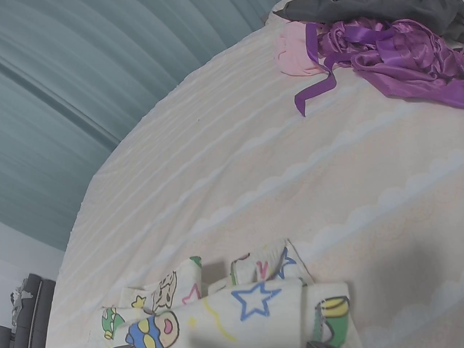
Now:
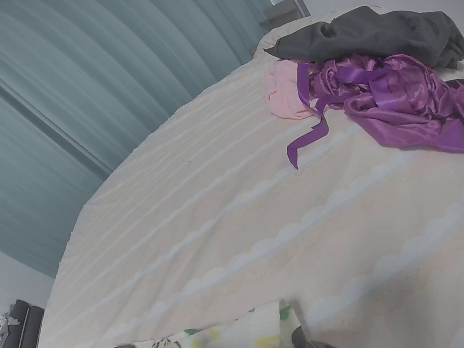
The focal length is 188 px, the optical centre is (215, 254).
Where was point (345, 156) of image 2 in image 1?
[351, 105]
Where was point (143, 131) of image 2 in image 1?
[151, 100]
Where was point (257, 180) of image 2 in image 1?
[265, 128]
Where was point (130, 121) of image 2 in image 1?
[137, 90]
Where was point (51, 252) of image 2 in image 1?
[62, 225]
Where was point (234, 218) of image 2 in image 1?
[242, 162]
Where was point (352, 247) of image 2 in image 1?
[357, 180]
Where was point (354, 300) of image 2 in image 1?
[359, 227]
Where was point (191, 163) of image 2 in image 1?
[200, 121]
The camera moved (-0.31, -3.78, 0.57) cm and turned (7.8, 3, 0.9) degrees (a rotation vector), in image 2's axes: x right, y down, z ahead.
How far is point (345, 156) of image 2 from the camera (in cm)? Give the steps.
Match in image 1: (351, 105)
Lens distortion: too large to triangulate
Depth ≈ 16.6 cm
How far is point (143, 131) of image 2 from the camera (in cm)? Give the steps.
Match in image 1: (151, 100)
Lens distortion: too large to triangulate
Depth ≈ 112.6 cm
